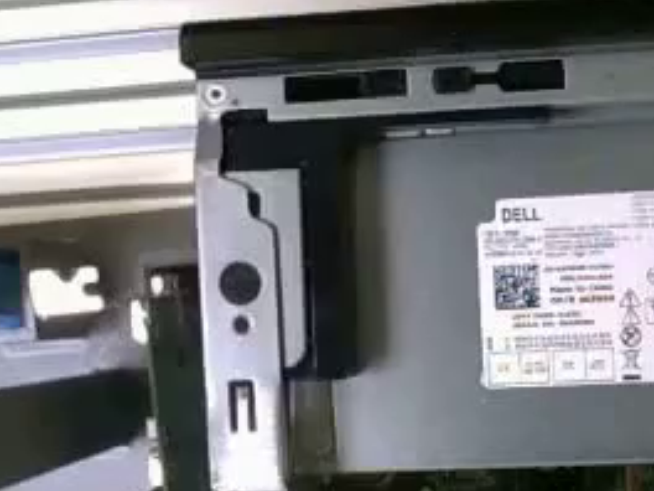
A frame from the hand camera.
> Say the depth of the spot at pixel 372,23. Measure in centimeters. Number only.
21.8
> Please tell me whether the spot at pixel 142,489 or the spot at pixel 632,278 is farther from the camera.
spot at pixel 142,489
> What's the distance from my viewpoint to the spot at pixel 258,293? Measure in centimeters. Number only.
21.5
